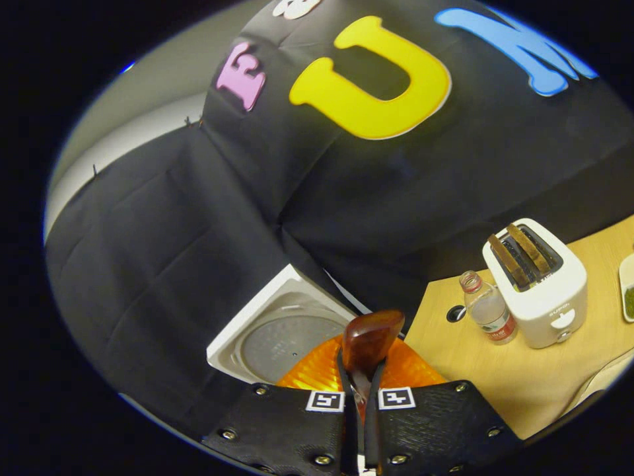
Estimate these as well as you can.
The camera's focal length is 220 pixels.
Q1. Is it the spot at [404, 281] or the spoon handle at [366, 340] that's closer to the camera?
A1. the spoon handle at [366, 340]

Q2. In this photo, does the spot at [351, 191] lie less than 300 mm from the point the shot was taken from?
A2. no

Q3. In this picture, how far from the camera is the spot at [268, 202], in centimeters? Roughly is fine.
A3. roughly 68 cm

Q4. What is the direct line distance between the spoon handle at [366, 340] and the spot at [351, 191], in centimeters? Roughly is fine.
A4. roughly 49 cm

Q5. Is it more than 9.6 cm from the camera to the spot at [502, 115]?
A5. yes

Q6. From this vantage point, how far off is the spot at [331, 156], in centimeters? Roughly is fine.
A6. roughly 50 cm

